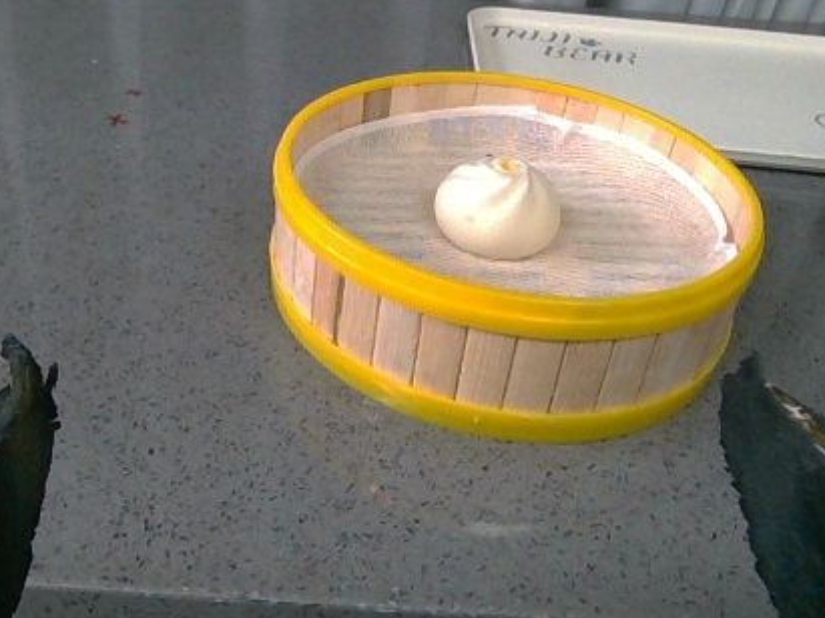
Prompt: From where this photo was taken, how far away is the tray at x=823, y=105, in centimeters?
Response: 63.1 centimeters.

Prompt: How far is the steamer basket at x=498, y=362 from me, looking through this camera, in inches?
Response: It's about 11.5 inches away.

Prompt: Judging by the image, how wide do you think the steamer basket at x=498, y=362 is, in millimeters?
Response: Close to 185 millimeters.

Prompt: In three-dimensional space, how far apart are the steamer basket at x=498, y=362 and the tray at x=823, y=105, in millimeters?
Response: Around 504 millimeters.

